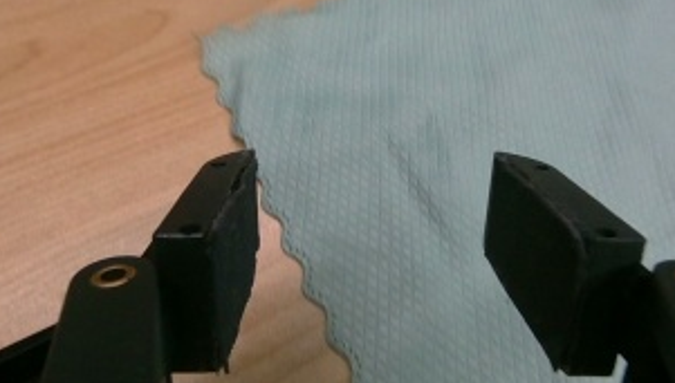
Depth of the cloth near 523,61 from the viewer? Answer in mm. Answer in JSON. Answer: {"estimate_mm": 179}
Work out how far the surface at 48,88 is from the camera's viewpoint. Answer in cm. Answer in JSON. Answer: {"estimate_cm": 14.7}
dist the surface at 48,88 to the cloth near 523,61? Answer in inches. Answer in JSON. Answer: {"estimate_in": 6.4}
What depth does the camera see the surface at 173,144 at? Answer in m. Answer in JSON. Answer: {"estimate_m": 0.144}
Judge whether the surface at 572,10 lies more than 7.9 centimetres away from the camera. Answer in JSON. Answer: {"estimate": true}
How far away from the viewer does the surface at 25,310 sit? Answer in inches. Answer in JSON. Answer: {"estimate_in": 4.7}
